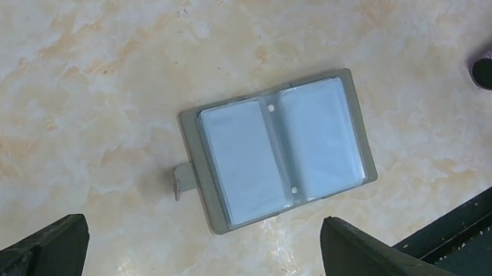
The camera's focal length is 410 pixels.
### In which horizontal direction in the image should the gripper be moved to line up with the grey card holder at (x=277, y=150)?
right

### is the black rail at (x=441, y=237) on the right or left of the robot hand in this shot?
right

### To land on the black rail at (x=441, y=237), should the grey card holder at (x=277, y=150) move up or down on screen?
down

